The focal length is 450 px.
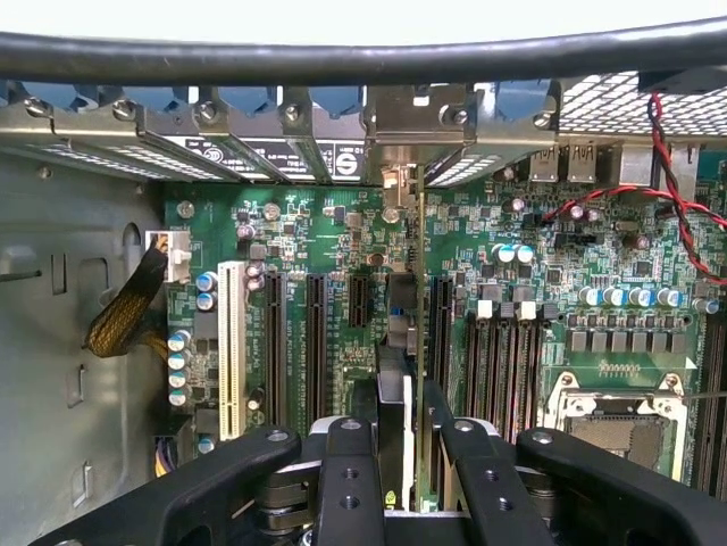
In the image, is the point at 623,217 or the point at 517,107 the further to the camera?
the point at 623,217

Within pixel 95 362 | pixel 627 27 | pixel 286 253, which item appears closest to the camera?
pixel 627 27

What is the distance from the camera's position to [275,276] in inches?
8.53

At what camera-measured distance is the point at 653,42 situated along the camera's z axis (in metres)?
0.066

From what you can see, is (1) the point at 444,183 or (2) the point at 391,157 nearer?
(2) the point at 391,157

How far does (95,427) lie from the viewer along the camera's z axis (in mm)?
177

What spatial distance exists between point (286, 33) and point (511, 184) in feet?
0.569

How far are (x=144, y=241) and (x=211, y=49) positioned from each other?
0.168m

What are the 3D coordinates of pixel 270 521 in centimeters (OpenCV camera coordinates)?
(-2.0, 5.3, 9.7)

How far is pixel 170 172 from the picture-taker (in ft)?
0.583

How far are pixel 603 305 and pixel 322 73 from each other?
0.681 ft

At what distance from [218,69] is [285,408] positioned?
0.186 m

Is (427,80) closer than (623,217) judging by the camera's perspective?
Yes

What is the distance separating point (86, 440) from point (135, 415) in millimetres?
37

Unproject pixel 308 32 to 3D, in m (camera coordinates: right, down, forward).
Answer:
(-0.008, -0.037, 0.067)

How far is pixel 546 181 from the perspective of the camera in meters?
0.206

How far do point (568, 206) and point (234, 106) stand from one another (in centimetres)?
16.1

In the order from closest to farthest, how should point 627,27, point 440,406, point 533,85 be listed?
point 627,27, point 533,85, point 440,406

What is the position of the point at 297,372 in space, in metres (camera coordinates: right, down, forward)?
(-0.033, 0.048, 0.226)

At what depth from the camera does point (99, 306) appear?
179mm

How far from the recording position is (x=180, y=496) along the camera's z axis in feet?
0.265

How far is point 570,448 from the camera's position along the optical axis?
0.100 meters

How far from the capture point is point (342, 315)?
22.5cm
